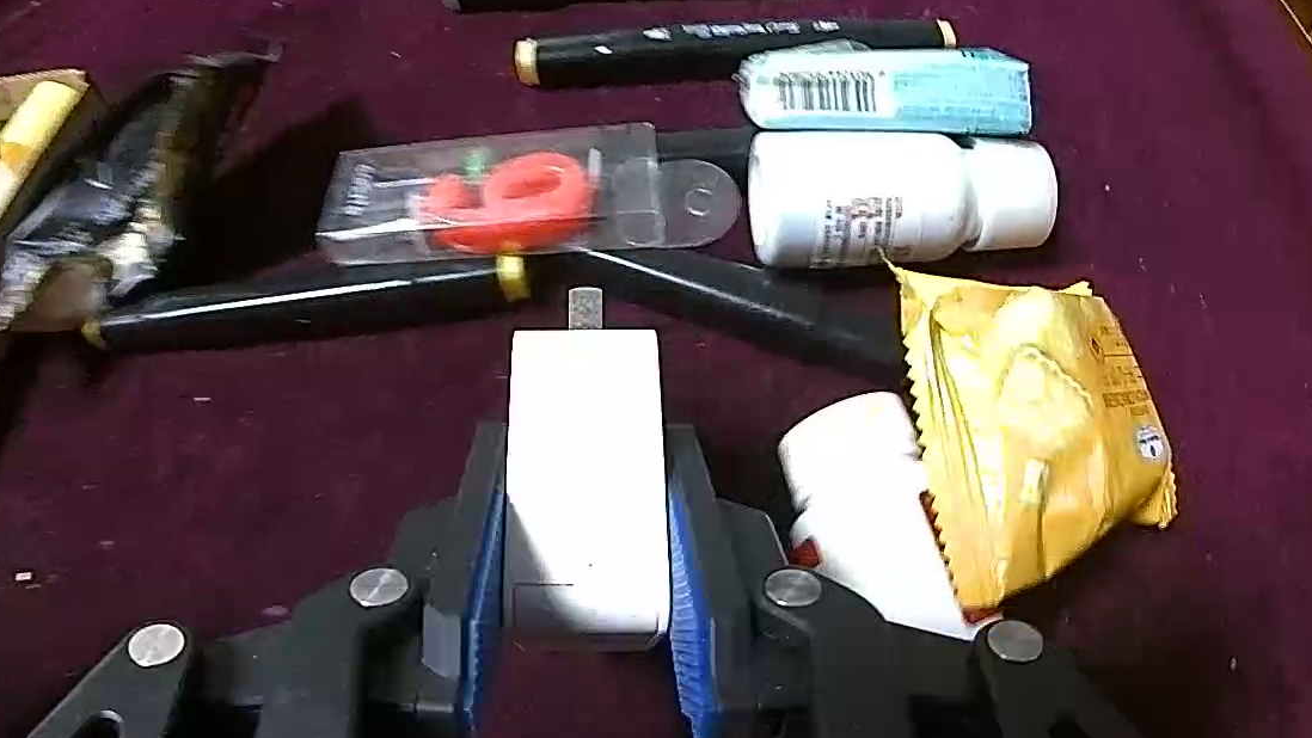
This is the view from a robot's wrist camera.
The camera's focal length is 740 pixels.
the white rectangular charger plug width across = 0.9 inches
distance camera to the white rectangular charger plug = 4.0 inches
